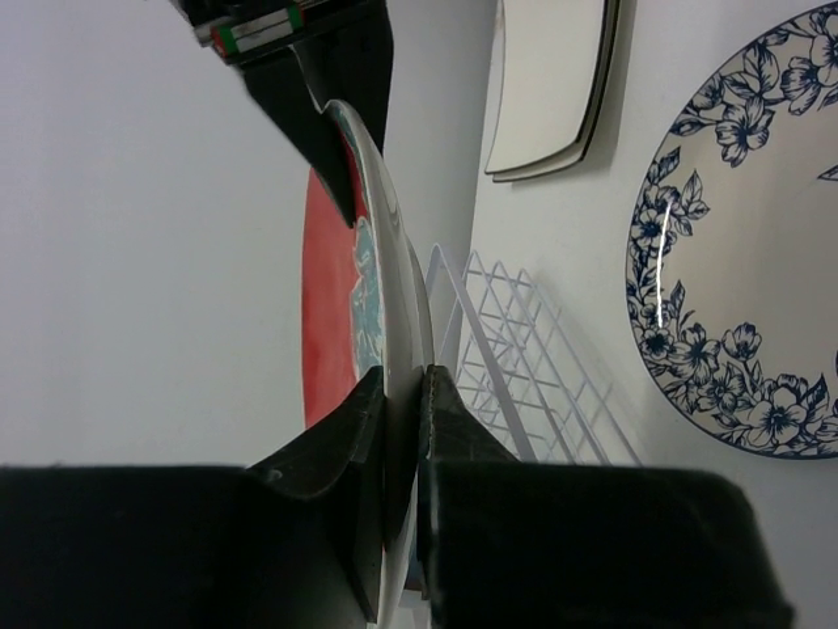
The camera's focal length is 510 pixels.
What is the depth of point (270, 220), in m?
0.75
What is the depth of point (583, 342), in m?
0.45
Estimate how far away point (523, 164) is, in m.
0.53
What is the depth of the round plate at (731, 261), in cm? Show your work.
Physical size ≈ 21.0 cm
Edges: (731, 59), (731, 444)
Size in the image = 444 − 59 = 385 px
Depth = focal length × physical size / size in the image = 510 × 21.0 / 385 = 27.8 cm
